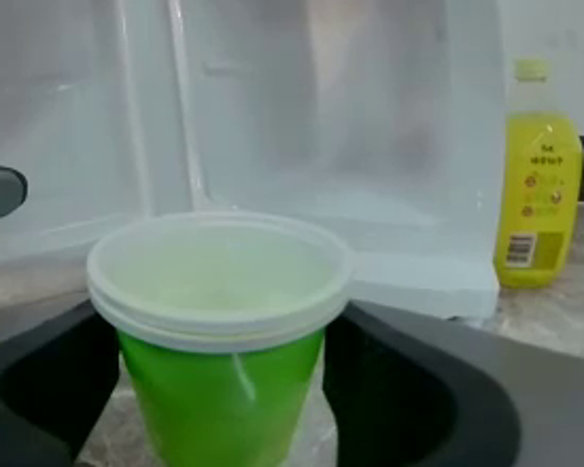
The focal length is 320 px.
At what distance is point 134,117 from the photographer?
25.5cm

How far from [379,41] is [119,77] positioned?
0.927 feet

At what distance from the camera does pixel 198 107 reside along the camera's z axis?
28.1cm

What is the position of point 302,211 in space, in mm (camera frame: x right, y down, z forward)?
(10, -19, 286)

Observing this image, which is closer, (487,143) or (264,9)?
(487,143)

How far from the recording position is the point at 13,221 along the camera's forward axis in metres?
0.238

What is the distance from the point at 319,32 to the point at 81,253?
1.186 ft

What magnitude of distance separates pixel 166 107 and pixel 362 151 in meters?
0.232

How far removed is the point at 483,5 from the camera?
0.164m

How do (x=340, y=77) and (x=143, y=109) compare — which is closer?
(x=143, y=109)

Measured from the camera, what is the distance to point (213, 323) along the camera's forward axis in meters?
0.062

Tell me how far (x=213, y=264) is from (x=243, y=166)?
27.4cm

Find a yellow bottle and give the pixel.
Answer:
(540, 196)

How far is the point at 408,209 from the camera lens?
0.901ft

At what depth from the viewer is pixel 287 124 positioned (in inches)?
15.39

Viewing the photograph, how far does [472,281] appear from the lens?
0.228m

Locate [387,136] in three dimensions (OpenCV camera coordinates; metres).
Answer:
(0.114, -0.107, 0.363)

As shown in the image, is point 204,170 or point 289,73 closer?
point 204,170

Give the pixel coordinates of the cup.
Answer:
(217,353)
